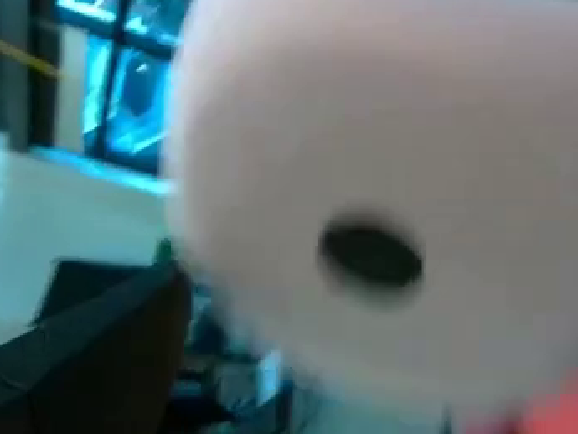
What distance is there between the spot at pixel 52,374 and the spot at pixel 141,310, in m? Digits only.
0.022
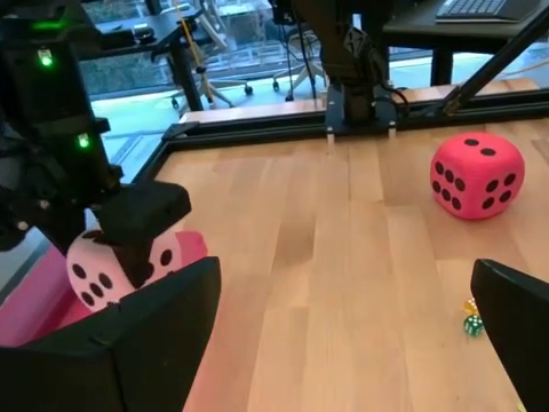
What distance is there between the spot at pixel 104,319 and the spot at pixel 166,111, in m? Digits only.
2.730
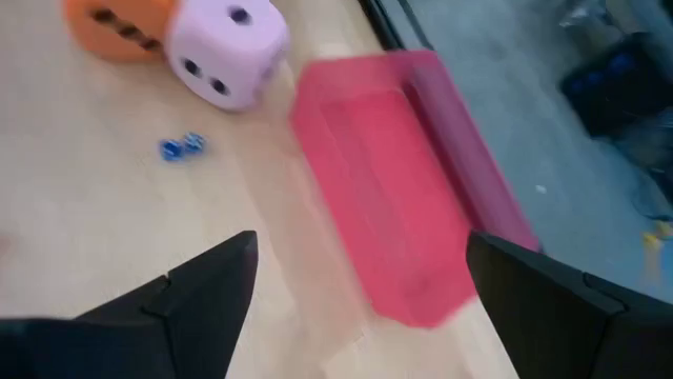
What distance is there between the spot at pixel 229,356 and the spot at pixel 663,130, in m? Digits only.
3.035
